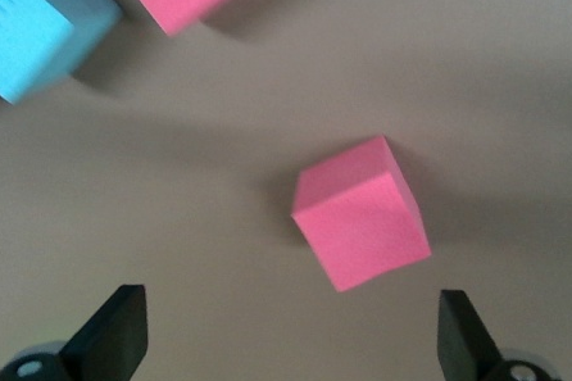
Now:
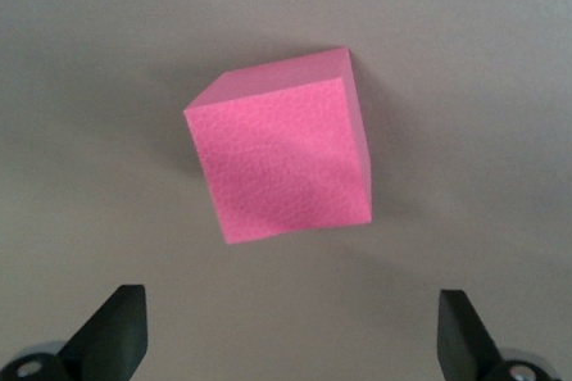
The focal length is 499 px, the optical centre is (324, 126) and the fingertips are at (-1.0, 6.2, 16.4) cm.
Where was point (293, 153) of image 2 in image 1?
[368, 225]
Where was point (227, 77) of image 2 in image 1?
[307, 177]
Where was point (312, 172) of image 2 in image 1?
[384, 233]
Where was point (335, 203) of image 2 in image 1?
[404, 249]
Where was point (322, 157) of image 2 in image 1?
[388, 222]
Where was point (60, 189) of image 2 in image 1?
[205, 278]
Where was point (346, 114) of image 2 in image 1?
[398, 193]
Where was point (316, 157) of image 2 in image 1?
[384, 223]
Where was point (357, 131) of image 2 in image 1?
[408, 201]
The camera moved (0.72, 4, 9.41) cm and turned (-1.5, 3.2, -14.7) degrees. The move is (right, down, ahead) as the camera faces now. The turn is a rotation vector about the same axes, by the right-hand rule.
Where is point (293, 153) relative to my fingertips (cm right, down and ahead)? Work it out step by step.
Match in image 1: (368, 225)
Lens distortion: small
Corrected for the turn = (368, 225) rotated by (1.5, -3.2, 14.7) degrees = (315, 216)
Disparity in y = 216 - 153 = 63 px
Pixels from centre = 216 - 126 = 90 px
Depth = (focal length * move down - pixels from centre * move ahead) / disparity = (499 * 4 - 90 * 9.41) / 63 = (1996 - 846.9) / 63 = 1149.1 / 63 = 18.2 cm
Right of the camera = (x - centre x) * depth / focal length = (293 - 324) * 18.2 / 499 = -1.1 cm
Down from the camera = (y - centre y) * depth / focal length = (153 - 126) * 18.2 / 499 = 1.0 cm
From the fingertips = (right, down, depth) - fingertips = (-1.1, 1.0, 18.2) - (-1.0, 6.2, 16.4) = (-0.1, -5.2, 1.8) cm
Between the fingers? no
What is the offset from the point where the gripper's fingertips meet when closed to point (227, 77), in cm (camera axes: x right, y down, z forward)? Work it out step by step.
Match in image 1: (307, 177)
Lens distortion: small
Corrected for the turn = (307, 177) rotated by (1.5, -3.2, 14.7) degrees = (269, 155)
Disparity in y = 155 - 77 = 78 px
Pixels from centre = 155 - 126 = 29 px
Depth = (focal length * move down - pixels from centre * move ahead) / disparity = (499 * 4 - 29 * 9.41) / 78 = (1996 - 272.89) / 78 = 1723.11 / 78 = 22.1 cm
Right of the camera = (x - centre x) * depth / focal length = (227 - 324) * 22.1 / 499 = -4.3 cm
Down from the camera = (y - centre y) * depth / focal length = (77 - 126) * 22.1 / 499 = -2.2 cm
From the fingertips = (right, down, depth) - fingertips = (-4.3, -2.2, 22.1) - (-1.0, 6.2, 16.4) = (-3.3, -8.4, 5.7) cm
Between the fingers? no
